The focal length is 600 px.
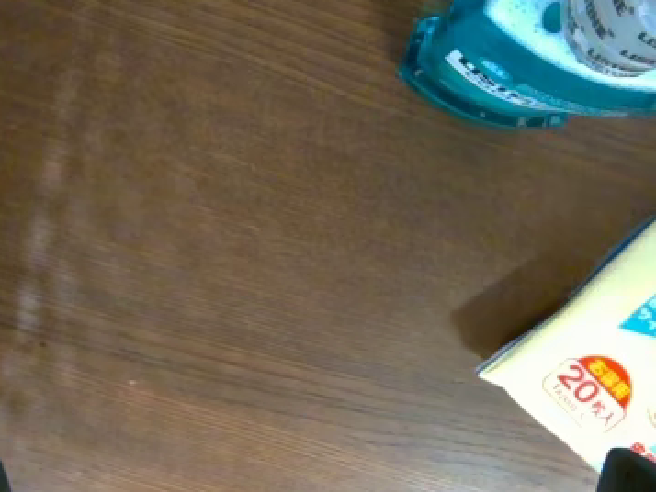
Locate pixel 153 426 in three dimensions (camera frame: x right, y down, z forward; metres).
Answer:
(-0.096, 0.099, 0.320)

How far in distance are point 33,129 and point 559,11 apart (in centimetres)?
24.9

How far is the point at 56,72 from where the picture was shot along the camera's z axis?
0.29m

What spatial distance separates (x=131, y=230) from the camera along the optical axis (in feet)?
1.00

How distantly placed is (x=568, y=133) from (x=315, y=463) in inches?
8.59

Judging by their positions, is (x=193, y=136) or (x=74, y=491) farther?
(x=74, y=491)

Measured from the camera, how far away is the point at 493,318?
31.5 cm

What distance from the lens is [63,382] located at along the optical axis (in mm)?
316

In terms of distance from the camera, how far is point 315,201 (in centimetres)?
30.4

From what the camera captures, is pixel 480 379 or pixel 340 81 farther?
pixel 480 379

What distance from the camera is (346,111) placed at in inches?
11.76

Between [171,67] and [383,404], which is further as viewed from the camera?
[383,404]

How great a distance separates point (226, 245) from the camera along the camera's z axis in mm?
307

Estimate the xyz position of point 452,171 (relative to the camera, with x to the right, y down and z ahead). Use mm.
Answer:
(62, -37, 304)

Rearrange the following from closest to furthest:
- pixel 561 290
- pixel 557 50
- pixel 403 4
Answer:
pixel 557 50
pixel 403 4
pixel 561 290

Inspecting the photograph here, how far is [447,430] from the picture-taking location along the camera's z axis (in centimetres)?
32.3

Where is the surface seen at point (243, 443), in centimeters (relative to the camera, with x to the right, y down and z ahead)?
(-4.7, 10.9, 32.3)

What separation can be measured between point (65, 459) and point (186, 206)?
159 millimetres

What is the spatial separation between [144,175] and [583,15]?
0.22m

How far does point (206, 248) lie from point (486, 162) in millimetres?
148

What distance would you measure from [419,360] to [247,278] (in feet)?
0.33

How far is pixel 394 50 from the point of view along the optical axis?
29.5cm

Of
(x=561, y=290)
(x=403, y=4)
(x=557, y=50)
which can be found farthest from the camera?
(x=561, y=290)
